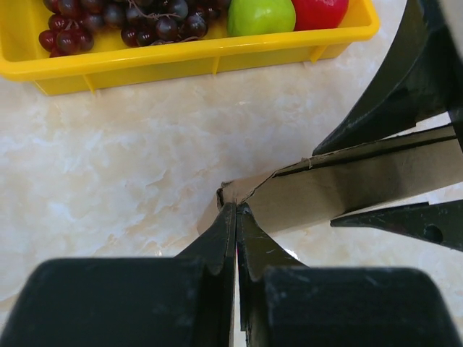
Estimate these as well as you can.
If an object at the centre and the yellow tray at pixel [113, 65] were listed from left to right, would the yellow tray at pixel [113, 65] be listed before or after the centre object?
A. before
B. after
A. before

Does a leftward nudge carry the yellow tray at pixel [113, 65] toward the centre or away from the centre of the image?
A. toward the centre
B. away from the centre
B. away from the centre

If the right half of the photo were blacked out, could you still see the red fruit at pixel [315, 14]?
A. yes
B. no
B. no

Splitting the image down the middle and listing items per half, on which half's list, right or left, does the red fruit at pixel [315, 14] appear?
A. right
B. left
A. right

